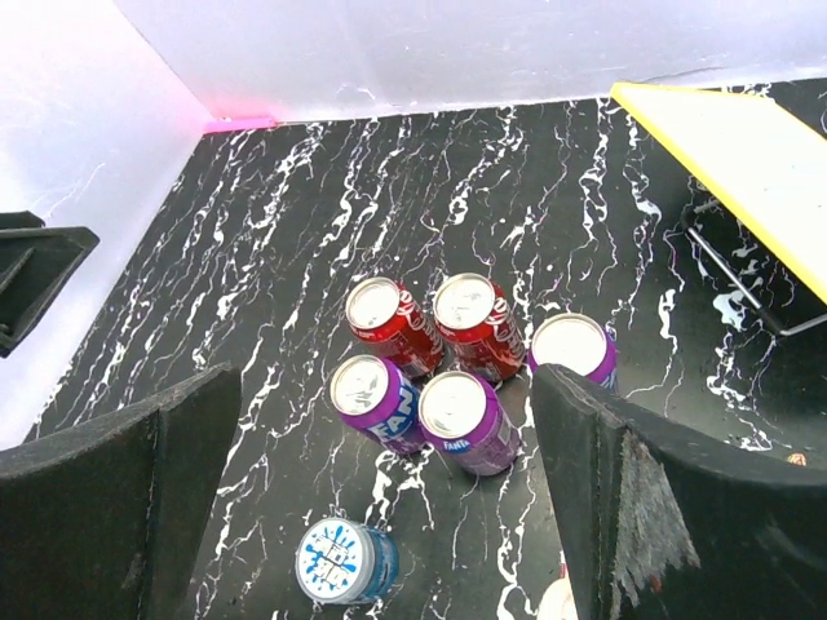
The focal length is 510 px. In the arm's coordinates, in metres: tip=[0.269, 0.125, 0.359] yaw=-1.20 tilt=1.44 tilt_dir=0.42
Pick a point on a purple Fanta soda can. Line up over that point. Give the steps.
Purple Fanta soda can: at (570, 341)
Spot straight below the gripper: (555, 533)
Offset right in the image ~ 0.046 m
Offset up in the image ~ 0.115 m
Image right, in the arm's axes = (cos(yaw), sin(yaw)) = (cos(-1.20), sin(-1.20)) = (0.362, -0.932)
Image up, in the arm's axes = (-sin(yaw), cos(yaw)) = (0.932, 0.362)
Move = offset right * image right + offset up * image up = 0.046 * (0.362, -0.932) + 0.115 * (0.932, 0.362) = (0.124, -0.001) m
Goal = tip + move = (0.269, 0.125) + (0.124, -0.001) = (0.393, 0.124) m
Distance to move = sqrt(0.124**2 + (-0.001)**2) = 0.124 m
Lined up to begin with (within 0.02 m)? 0.124 >= 0.02, so no
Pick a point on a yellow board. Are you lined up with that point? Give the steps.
Yellow board: at (763, 162)
Spot straight below the gripper: (555, 533)
Offset right in the image ~ 0.220 m
Offset up in the image ~ 0.249 m
Image right, in the arm's axes = (cos(yaw), sin(yaw)) = (cos(-1.20), sin(-1.20)) = (0.362, -0.932)
Image up, in the arm's axes = (-sin(yaw), cos(yaw)) = (0.932, 0.362)
Move = offset right * image right + offset up * image up = 0.220 * (0.362, -0.932) + 0.249 * (0.932, 0.362) = (0.312, -0.115) m
Goal = tip + move = (0.269, 0.125) + (0.312, -0.115) = (0.581, 0.010) m
Distance to move = sqrt(0.312**2 + (-0.115)**2) = 0.333 m
Lined up (within 0.02 m)? 0.333 >= 0.02, so no
